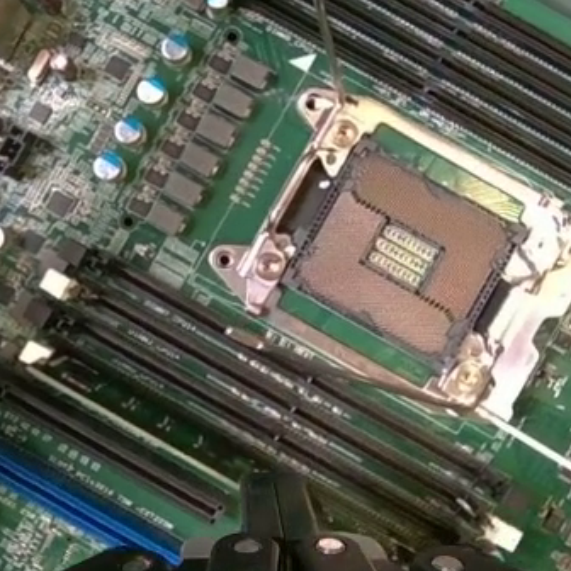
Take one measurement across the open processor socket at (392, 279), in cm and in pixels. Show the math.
Physical size ≈ 7.7 cm
Edge pixels: (344, 366), (465, 150)
Size in pixels = √((465 - 344)² + (366 - 150)²) = 248 px
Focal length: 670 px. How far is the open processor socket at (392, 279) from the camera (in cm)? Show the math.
Distance = focal length · physical size / size in pixels = 670 · 7.7 / 248 = 20.8 cm
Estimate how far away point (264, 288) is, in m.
0.207
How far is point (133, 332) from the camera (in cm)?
20.8
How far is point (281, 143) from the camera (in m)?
0.209
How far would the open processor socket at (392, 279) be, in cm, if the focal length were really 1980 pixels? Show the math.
Distance = focal length · physical size / size in pixels = 1980 · 7.7 / 248 = 61.5 cm
